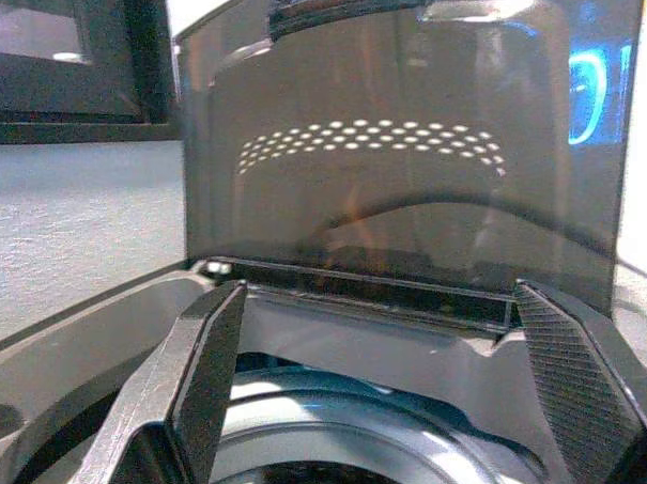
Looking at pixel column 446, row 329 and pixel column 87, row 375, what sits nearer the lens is pixel column 446, row 329.
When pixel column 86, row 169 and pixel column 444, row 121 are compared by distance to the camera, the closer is pixel column 444, row 121.
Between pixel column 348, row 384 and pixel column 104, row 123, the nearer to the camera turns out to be pixel column 348, row 384.
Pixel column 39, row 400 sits thirty-five centimetres from the camera.
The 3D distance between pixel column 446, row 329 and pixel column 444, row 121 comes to seventeen centimetres.
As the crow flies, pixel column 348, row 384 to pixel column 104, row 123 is forty-seven centimetres.
